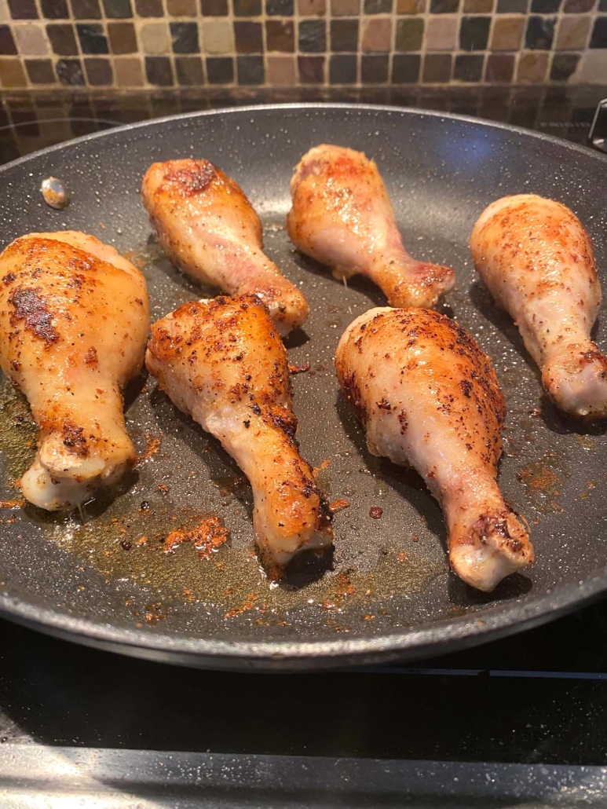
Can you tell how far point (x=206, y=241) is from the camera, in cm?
It's 42.1 centimeters away.
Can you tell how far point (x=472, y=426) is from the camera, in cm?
It's 32.7 centimeters away.
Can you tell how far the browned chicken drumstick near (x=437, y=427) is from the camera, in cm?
It's 32.5 centimeters away.
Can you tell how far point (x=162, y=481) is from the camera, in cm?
It's 35.1 centimeters away.
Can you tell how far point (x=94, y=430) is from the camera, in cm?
It's 33.9 centimeters away.
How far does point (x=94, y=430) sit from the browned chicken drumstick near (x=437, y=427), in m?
That's roughly 0.127 meters.
